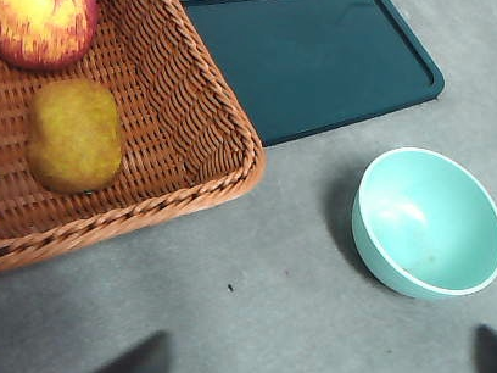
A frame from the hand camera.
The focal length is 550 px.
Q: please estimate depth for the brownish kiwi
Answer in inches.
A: 12.7 inches or so.
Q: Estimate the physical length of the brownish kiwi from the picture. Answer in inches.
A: Around 2.7 inches, longest side.
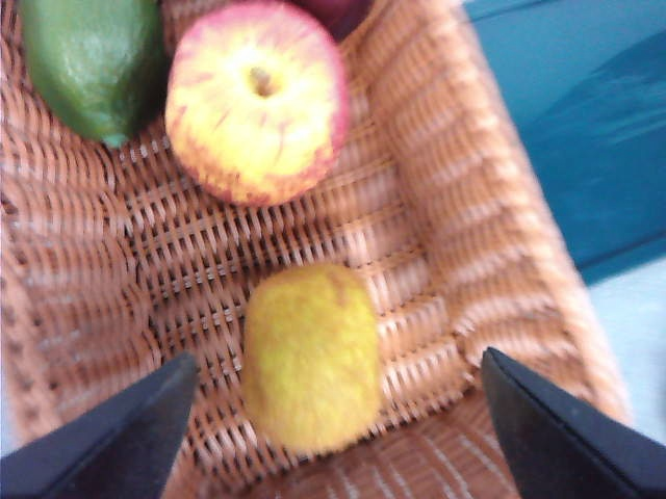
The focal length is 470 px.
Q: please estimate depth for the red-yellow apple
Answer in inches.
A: 6.4 inches or so.
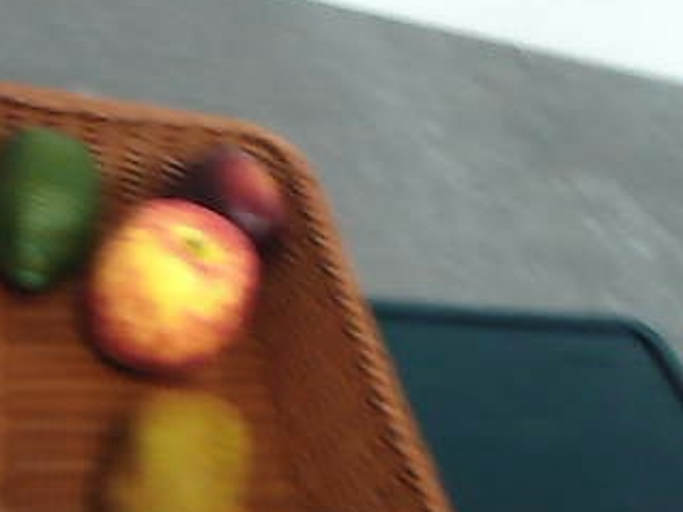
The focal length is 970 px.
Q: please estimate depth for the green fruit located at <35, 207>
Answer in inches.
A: 16.5 inches or so.
